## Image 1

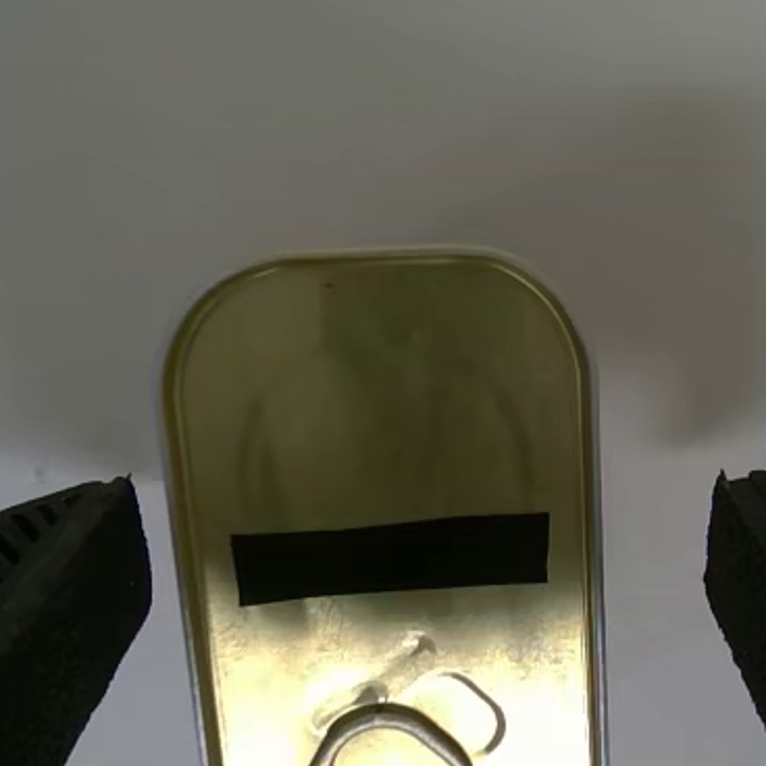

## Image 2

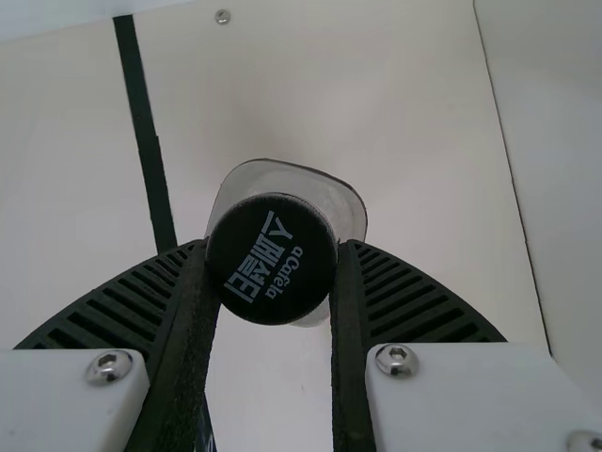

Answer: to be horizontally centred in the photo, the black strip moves right.
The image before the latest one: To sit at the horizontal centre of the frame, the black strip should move left.
